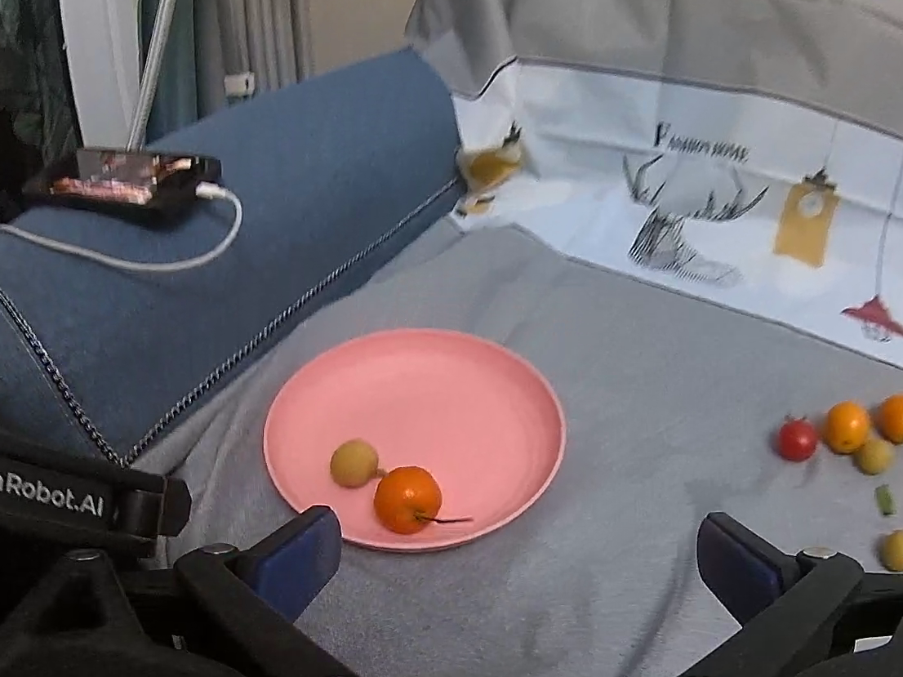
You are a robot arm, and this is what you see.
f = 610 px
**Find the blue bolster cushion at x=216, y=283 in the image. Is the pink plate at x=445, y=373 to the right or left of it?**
right

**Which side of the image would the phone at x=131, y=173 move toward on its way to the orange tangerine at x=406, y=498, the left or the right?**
right

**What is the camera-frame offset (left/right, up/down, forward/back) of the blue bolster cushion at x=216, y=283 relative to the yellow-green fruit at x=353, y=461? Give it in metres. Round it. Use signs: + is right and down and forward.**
-0.10, -0.12, 0.01

